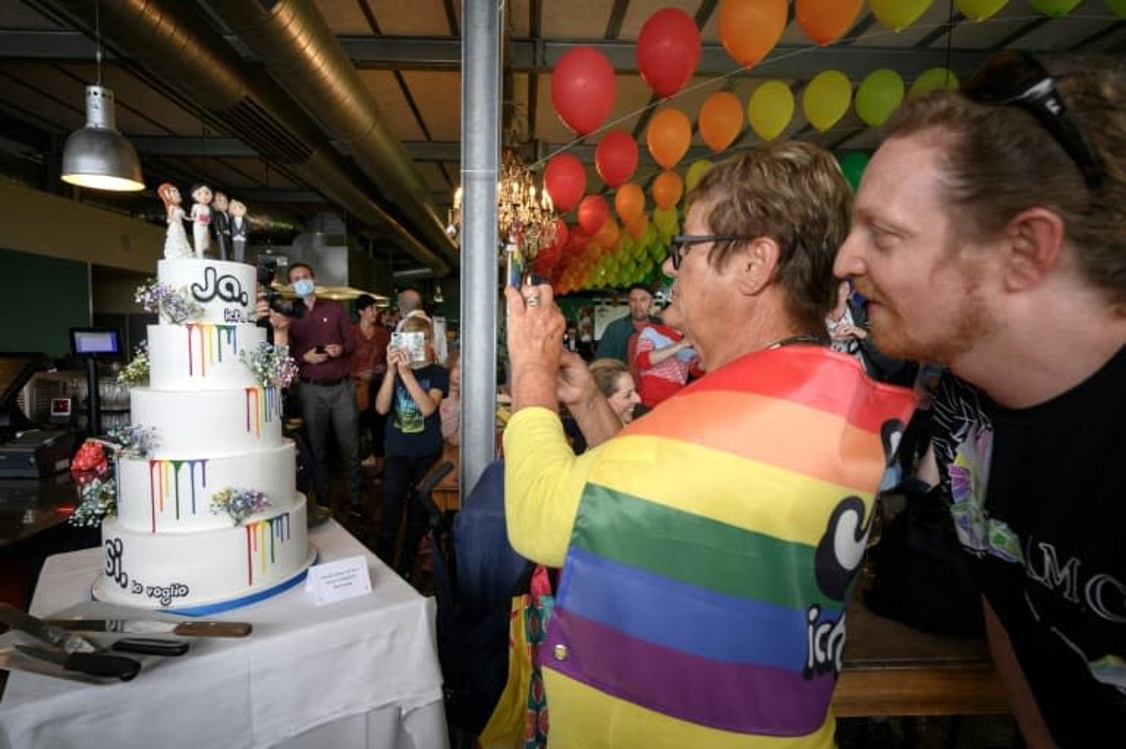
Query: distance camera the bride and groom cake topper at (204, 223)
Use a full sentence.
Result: The camera is separated from the bride and groom cake topper at (204, 223) by 1229 millimetres.
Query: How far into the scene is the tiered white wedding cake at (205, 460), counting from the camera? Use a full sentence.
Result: The image puts the tiered white wedding cake at (205, 460) at a depth of 1131 millimetres.
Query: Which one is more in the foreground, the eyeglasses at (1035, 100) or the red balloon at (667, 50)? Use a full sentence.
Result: The nearer to the camera, of the eyeglasses at (1035, 100) and the red balloon at (667, 50), is the eyeglasses.
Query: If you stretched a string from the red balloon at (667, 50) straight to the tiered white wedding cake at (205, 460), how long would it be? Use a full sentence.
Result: The segment joining the red balloon at (667, 50) and the tiered white wedding cake at (205, 460) has a length of 2039 millimetres.
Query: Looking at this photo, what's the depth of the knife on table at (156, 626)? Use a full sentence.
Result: The knife on table at (156, 626) has a depth from the camera of 1023 millimetres.
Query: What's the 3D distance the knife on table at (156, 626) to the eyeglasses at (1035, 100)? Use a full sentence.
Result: The real-world distance between the knife on table at (156, 626) and the eyeglasses at (1035, 100) is approximately 1295 millimetres.
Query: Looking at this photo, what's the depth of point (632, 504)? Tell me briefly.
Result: Looking through the camera, point (632, 504) is about 655 millimetres away.
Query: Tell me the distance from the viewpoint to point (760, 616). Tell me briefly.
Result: The distance from the camera to point (760, 616) is 665 millimetres.
